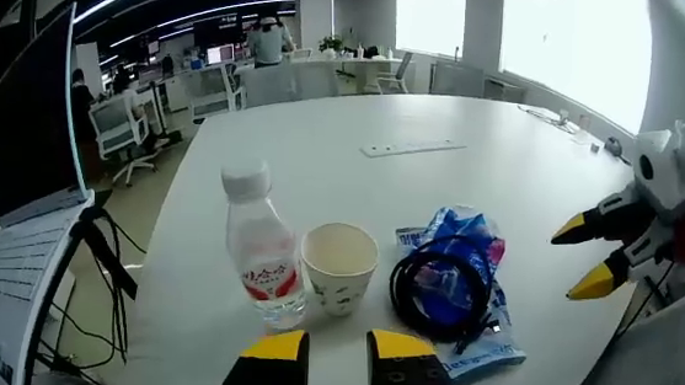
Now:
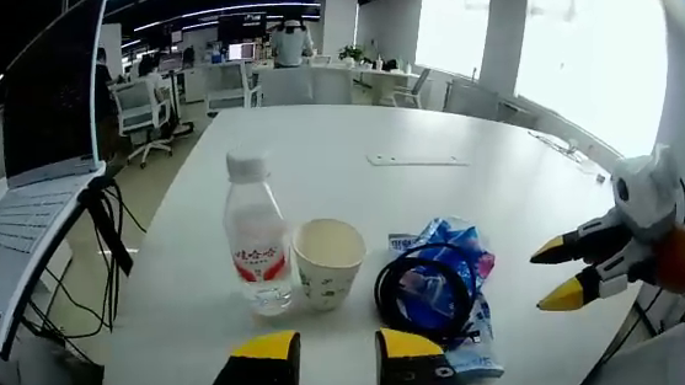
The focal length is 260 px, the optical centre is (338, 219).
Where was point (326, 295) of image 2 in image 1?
[342, 302]
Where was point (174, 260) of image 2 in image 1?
[178, 281]
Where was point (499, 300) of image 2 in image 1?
[514, 285]
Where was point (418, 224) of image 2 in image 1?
[424, 215]
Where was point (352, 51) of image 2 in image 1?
[331, 41]
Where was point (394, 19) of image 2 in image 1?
[370, 6]
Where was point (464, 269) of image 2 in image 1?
[476, 258]
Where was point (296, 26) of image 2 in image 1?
[273, 23]
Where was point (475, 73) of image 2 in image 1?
[457, 52]
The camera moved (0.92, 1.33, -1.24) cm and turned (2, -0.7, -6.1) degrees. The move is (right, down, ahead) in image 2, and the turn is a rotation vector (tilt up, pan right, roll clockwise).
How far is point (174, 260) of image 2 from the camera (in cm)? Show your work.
Same point in image 1: (178, 281)
Lens distortion: too large to triangulate
Depth by eye ≈ 30.8 cm
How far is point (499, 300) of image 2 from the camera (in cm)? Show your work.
Same point in image 1: (514, 285)
Lens distortion: too large to triangulate
Depth by eye ≈ 28.9 cm
